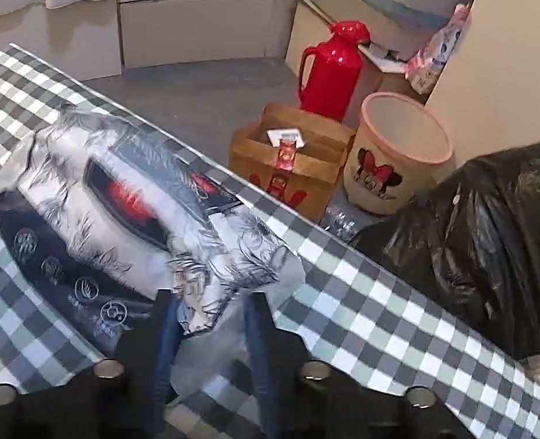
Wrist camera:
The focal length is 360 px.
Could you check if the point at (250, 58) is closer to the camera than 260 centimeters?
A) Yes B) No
A) Yes
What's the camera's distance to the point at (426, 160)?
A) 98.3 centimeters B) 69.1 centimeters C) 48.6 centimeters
B) 69.1 centimeters
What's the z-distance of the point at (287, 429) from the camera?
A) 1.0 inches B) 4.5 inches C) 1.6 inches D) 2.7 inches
D) 2.7 inches
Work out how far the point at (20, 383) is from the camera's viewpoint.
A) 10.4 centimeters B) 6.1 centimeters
A) 10.4 centimeters
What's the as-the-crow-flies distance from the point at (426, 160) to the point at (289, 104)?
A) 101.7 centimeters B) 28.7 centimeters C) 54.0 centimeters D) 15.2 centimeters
C) 54.0 centimeters
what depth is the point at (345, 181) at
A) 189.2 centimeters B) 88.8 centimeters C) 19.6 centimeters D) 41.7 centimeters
B) 88.8 centimeters
